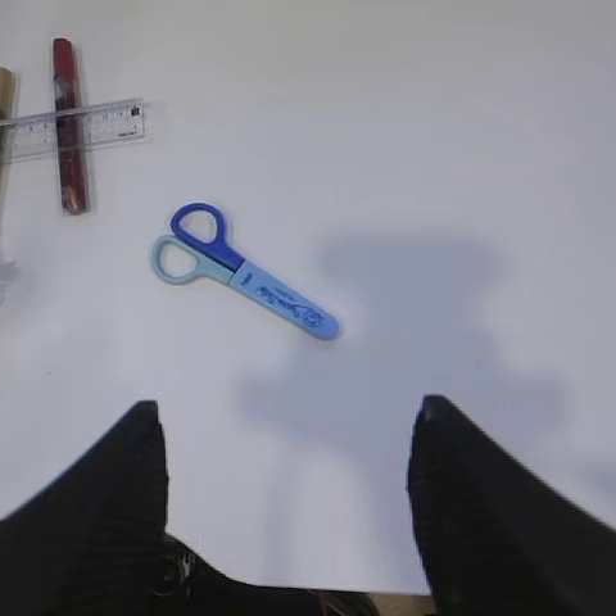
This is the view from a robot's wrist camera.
Q: What's the spacing between the jaw tips and the blue scissors?
Options: 40.9 cm | 25.5 cm
A: 25.5 cm
